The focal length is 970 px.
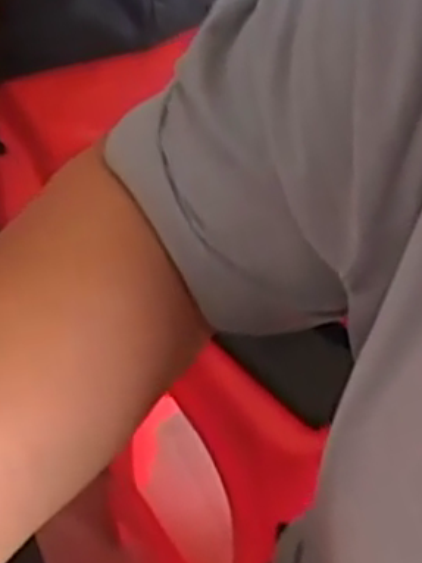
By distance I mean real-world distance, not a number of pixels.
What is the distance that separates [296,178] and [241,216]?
0.028 m

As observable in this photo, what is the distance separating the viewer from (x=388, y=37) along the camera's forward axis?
0.261 meters

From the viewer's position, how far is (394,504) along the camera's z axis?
0.269 meters

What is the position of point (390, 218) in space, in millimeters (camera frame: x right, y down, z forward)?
(52, -18, 286)

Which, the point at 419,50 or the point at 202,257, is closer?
the point at 419,50

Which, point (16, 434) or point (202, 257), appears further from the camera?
point (202, 257)

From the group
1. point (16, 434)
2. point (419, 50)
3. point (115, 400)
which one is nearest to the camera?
point (419, 50)

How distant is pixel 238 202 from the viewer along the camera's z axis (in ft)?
1.021

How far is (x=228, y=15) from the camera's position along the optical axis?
1.075 feet

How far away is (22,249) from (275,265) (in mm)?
88

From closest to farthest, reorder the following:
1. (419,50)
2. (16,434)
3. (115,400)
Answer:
1. (419,50)
2. (16,434)
3. (115,400)

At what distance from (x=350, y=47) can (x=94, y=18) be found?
2.390ft

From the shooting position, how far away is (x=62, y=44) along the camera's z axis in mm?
971

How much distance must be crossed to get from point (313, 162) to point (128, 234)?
81 millimetres

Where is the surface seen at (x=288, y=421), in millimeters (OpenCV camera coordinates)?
(53, 96, 669)

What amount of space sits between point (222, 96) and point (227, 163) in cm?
2.6

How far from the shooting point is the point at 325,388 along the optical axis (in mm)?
631

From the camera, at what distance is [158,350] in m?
0.337

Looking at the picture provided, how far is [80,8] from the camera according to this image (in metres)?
0.957

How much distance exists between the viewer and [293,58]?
0.290 m

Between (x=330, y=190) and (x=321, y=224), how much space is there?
0.043ft

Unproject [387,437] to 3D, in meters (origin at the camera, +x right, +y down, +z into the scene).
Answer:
(0.050, 0.044, 0.277)
